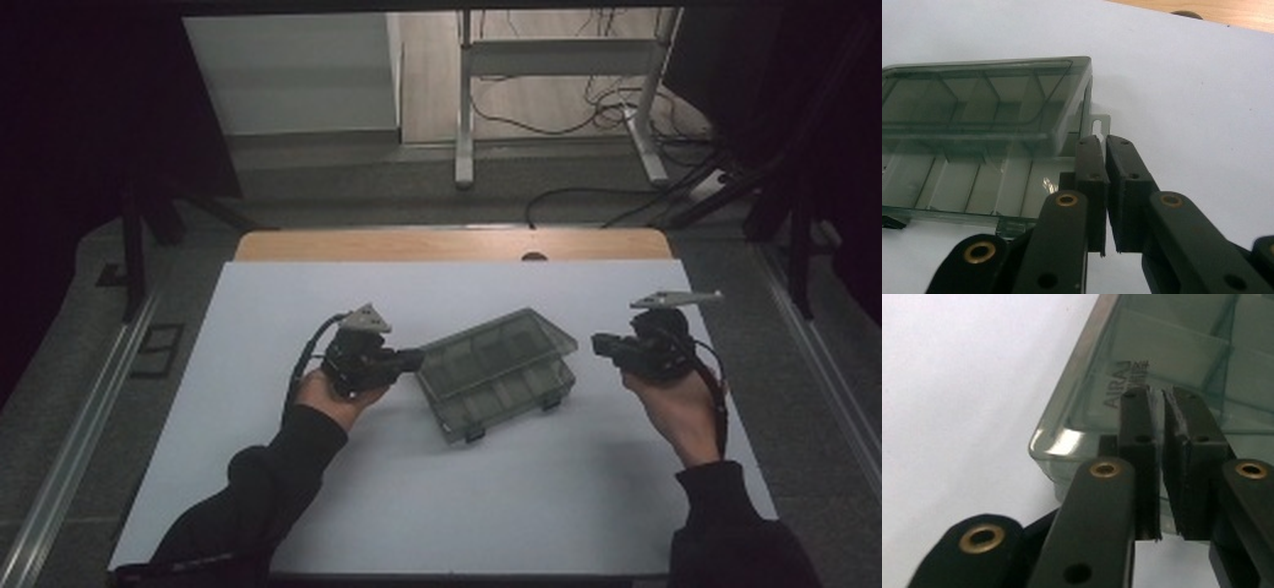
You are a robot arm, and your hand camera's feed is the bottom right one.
### Please report the distance between the lens and the surface at [987, 391].
0.205 m

### I'd like the distance from the camera to the surface at [1253, 475].
0.071 m

### The surface at [953, 395] to the surface at [987, 391], how far?
0.017 m

### Which one is more in the foreground, the surface at [1049, 486] or the surface at [1207, 492]?
the surface at [1207, 492]

### From the surface at [1000, 309], how far is the surface at [1049, 486]?
0.129 m

### Is it the surface at [953, 395] or the surface at [904, 502] that's farther from the camera?
the surface at [953, 395]

### what is distance of the surface at [1000, 309] to the camera
0.239 m

